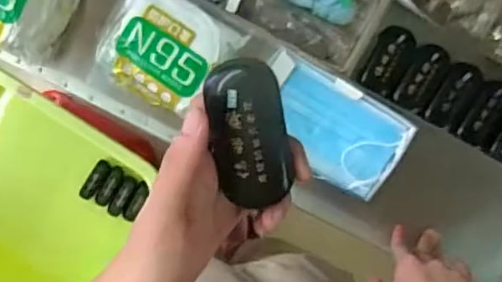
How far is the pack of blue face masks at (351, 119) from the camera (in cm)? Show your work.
Edges: (271, 64), (407, 148)
True size ~ 18.5 cm
Size in pixels = sqrt((407 - 271)**2 + (148 - 64)**2) = 160 px
Focal length ~ 570 px
Depth = focal length * true size / size in pixels = 570 * 18.5 / 160 = 65.9 cm
